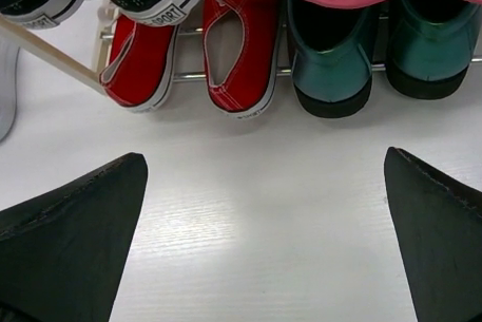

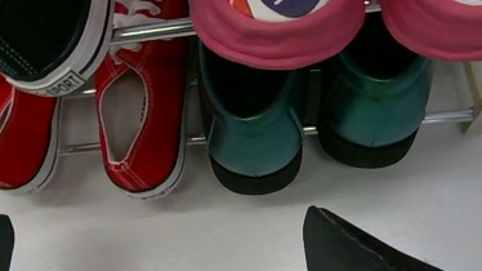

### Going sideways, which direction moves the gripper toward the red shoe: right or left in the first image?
left

